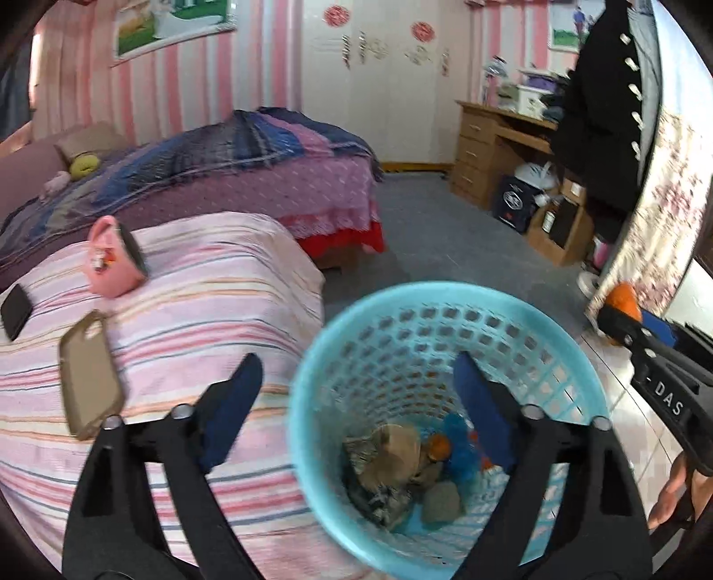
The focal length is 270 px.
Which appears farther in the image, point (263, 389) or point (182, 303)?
point (182, 303)

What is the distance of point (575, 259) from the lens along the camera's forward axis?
4.034ft

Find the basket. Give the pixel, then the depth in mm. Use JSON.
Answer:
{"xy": [312, 393], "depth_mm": 168}

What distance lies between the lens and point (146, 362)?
170 mm

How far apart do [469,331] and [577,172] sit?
1.178 metres

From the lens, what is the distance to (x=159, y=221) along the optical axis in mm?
677

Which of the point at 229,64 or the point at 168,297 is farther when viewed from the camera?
the point at 229,64

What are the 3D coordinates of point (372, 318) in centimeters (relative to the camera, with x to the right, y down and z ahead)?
(1.4, 2.9, 23.6)

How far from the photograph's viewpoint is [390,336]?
10.42 inches

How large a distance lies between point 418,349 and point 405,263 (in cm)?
93.2

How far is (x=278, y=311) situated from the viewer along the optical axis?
25.8 centimetres

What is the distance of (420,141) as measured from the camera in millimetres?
2239

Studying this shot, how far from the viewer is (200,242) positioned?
30.5 cm

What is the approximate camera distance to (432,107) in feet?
6.721

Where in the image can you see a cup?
[114,261]

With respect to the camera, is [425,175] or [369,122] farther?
[425,175]

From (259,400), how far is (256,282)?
0.138 metres

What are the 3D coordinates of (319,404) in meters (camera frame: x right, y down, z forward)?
(-0.025, 0.083, 0.178)

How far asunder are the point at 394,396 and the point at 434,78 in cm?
258.8
